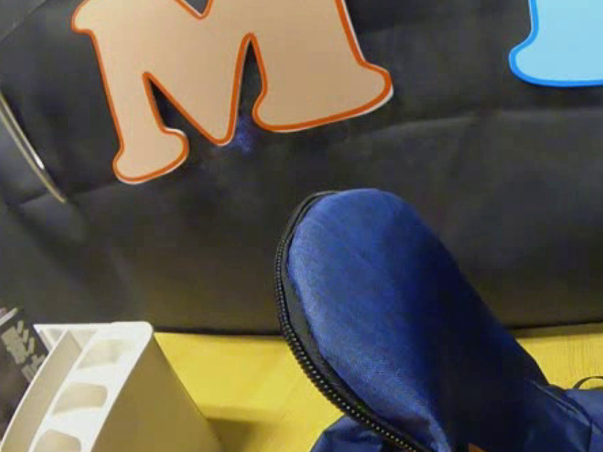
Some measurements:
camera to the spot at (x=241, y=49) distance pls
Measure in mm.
It's 435 mm away.

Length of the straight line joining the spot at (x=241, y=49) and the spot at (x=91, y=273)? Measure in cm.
Close to 53.3 cm.

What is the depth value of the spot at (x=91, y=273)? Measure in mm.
It's roughly 741 mm from the lens.

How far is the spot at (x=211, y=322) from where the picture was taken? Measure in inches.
It's roughly 26.3 in from the lens.

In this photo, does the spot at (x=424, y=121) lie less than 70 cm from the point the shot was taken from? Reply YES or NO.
YES.

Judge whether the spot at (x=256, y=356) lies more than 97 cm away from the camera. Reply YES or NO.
NO.

